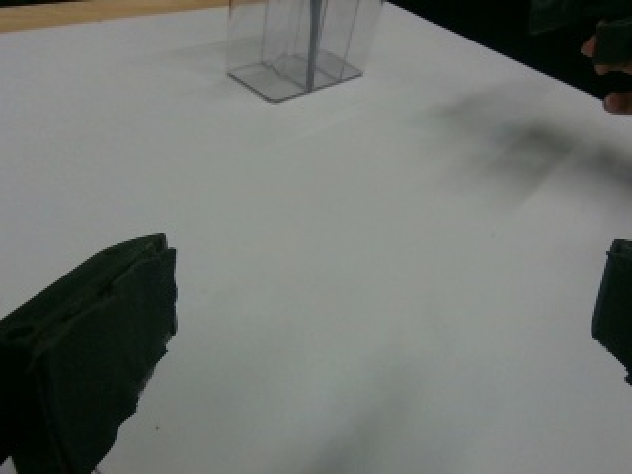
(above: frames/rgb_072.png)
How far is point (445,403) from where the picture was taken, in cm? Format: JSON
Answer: {"value_cm": 18.3}
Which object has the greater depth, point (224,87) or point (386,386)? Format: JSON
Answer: {"value": "point (224,87)"}
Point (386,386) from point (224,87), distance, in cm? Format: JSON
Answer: {"value_cm": 26.5}
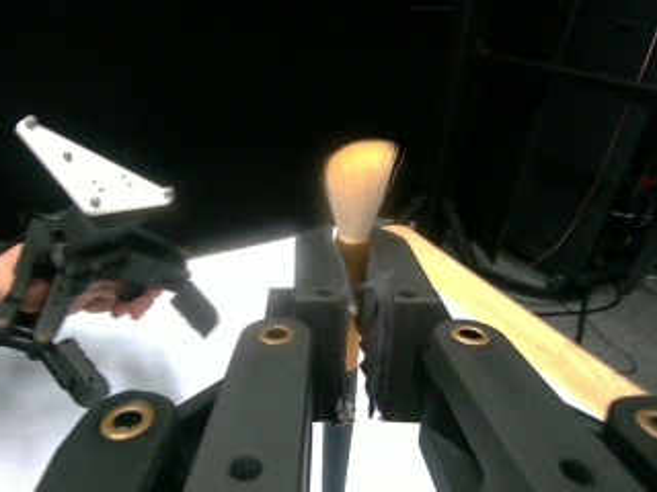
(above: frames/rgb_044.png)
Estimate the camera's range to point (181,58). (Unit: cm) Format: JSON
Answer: {"value_cm": 102.3}
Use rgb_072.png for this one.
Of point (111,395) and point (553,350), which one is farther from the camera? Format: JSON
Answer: {"value": "point (553,350)"}
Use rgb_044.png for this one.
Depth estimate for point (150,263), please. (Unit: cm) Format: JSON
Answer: {"value_cm": 31.4}
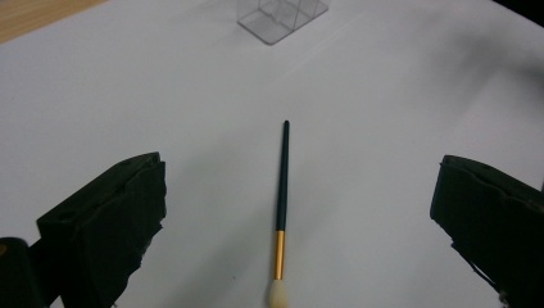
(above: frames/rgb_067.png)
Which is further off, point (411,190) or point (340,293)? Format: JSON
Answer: {"value": "point (411,190)"}
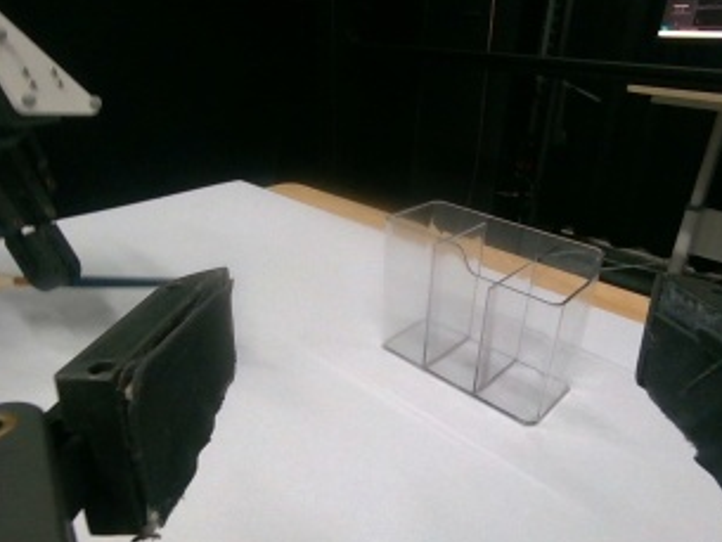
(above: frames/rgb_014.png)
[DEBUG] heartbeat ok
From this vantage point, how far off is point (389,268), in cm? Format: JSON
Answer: {"value_cm": 35.4}
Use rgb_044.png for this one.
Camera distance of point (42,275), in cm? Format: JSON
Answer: {"value_cm": 27.1}
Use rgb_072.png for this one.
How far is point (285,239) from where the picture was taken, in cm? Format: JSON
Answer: {"value_cm": 23.7}
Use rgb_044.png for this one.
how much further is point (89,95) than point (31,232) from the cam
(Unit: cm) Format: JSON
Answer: {"value_cm": 67.8}
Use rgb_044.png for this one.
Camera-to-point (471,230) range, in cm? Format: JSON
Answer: {"value_cm": 171.8}
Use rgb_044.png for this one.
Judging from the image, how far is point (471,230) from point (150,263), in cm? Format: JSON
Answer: {"value_cm": 155.5}
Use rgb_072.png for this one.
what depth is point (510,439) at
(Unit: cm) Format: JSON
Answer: {"value_cm": 17.7}
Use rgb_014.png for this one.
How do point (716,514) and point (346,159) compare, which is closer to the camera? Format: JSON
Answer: {"value": "point (716,514)"}
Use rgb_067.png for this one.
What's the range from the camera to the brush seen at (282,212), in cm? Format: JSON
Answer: {"value_cm": 22.6}
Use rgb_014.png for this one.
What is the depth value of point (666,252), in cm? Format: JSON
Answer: {"value_cm": 200.4}
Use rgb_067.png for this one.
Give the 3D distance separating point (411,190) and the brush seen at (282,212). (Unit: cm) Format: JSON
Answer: {"value_cm": 12.7}
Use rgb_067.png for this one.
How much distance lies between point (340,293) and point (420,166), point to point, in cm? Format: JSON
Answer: {"value_cm": 14.9}
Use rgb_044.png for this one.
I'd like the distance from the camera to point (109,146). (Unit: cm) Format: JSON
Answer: {"value_cm": 102.5}
